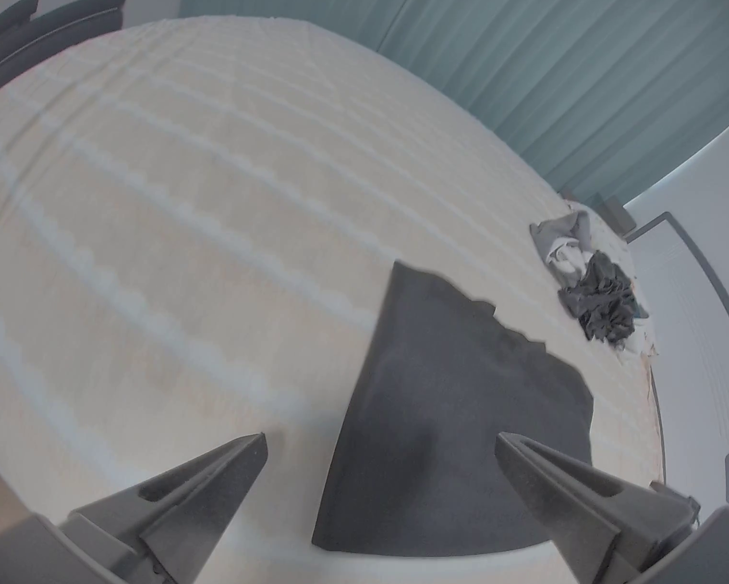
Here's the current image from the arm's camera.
**Question:** How far away does the spot at [376, 312] sit from the point where this was shot? Give it in cm. Round it. Use a full sentence.
**Answer:** The spot at [376, 312] has a depth from the camera of 19 centimeters.

**Question:** how far between the spot at [376, 312] and the spot at [210, 439]
Give it in cm. Round it. Use a full sentence.
**Answer:** The segment joining the spot at [376, 312] and the spot at [210, 439] has a length of 14 centimeters.

**Question:** Give the depth of the spot at [433, 236] relative to the camera. Give it in cm. Round it. Use a full sentence.
**Answer:** Looking through the camera, the spot at [433, 236] is about 28 centimeters away.

**Question:** Would you say the spot at [398, 96] or the spot at [315, 226] is farther from the camera? Use a full sentence.
**Answer:** Comparing how far the spot at [398, 96] and the spot at [315, 226] are from the camera, the farther is the spot at [398, 96].

